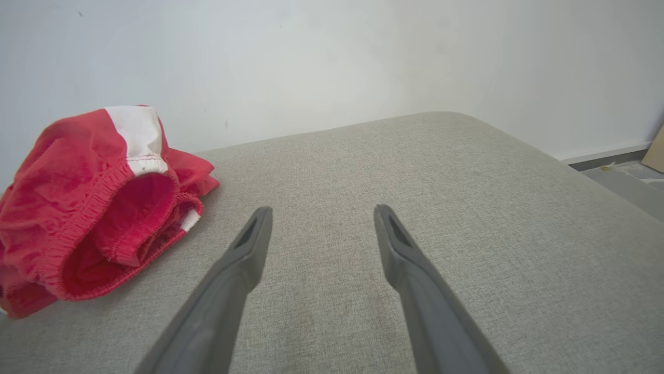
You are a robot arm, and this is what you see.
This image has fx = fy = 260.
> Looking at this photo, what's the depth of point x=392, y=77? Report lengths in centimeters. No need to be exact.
57
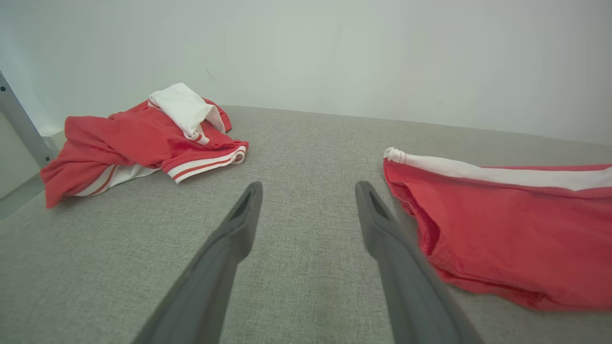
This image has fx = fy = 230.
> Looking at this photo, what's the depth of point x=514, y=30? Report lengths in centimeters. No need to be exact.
48
